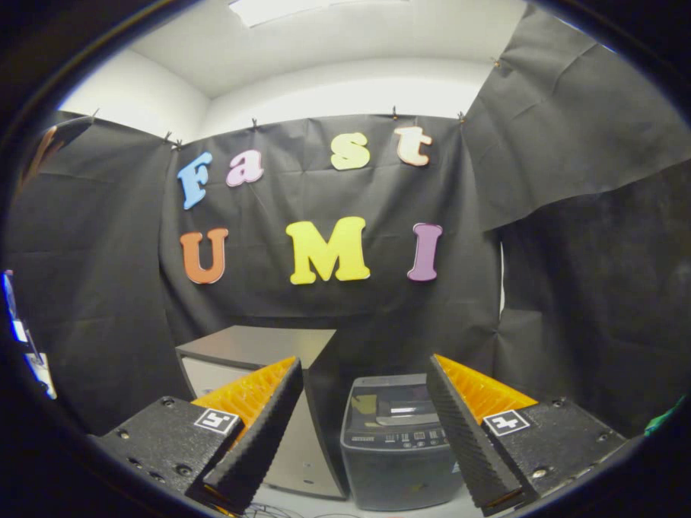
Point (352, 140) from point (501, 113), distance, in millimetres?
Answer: 603 mm
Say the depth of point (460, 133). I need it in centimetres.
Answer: 83.7 cm
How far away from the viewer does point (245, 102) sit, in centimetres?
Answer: 97.9 cm
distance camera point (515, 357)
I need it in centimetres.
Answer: 65.2 cm
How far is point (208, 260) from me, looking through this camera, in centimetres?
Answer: 91.9 cm
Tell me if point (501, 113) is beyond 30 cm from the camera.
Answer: Yes
